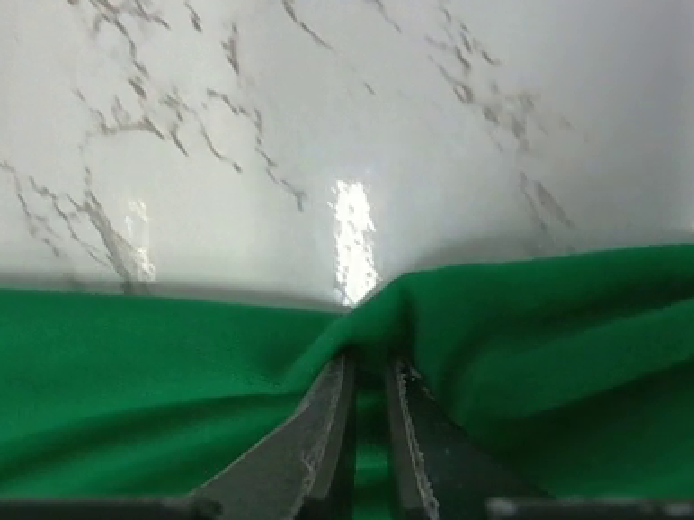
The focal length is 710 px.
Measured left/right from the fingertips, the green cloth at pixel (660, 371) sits 5.5 cm to the right.
